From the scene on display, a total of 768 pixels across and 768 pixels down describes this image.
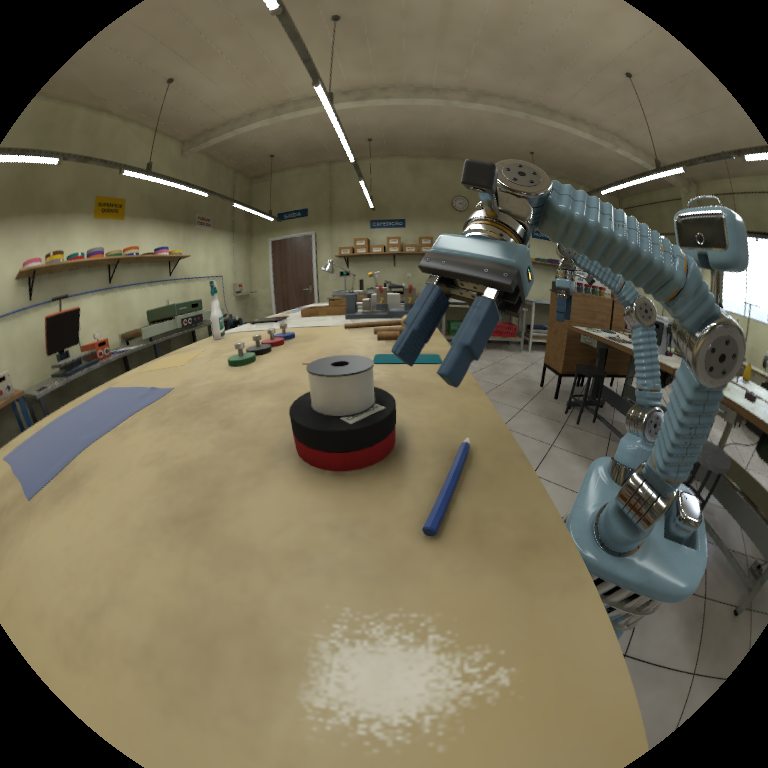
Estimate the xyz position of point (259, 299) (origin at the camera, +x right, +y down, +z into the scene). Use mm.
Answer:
(-2367, -1607, 4651)

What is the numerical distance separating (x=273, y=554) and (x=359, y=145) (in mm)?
4903

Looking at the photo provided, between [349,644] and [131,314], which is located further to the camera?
[131,314]

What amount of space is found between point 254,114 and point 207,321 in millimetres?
2670

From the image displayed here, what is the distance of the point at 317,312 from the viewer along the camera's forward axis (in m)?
1.559

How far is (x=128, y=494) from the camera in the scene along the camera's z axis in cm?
19.1

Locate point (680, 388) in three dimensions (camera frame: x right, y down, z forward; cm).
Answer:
(42.3, 0.6, 22.2)

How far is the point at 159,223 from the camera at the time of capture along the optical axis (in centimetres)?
206.0

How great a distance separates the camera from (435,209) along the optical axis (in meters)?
3.913

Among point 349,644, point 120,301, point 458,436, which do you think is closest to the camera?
point 349,644

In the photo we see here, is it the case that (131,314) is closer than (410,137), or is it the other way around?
(131,314)

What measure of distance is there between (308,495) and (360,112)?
4029 mm

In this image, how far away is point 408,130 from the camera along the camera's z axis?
268.4 centimetres

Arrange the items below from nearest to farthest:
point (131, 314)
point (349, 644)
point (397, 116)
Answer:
point (349, 644) < point (131, 314) < point (397, 116)

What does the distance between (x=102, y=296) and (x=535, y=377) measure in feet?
15.881

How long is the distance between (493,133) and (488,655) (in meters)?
4.668

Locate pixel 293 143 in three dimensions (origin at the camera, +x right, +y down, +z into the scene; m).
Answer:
(-1.359, -3.611, 2.807)

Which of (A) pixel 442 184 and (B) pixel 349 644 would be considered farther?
(A) pixel 442 184

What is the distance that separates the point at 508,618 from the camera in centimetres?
11.2

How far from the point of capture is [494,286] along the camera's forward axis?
0.649ft

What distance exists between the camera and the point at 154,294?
225.5 cm

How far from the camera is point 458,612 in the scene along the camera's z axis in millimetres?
123

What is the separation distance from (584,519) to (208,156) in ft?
17.399
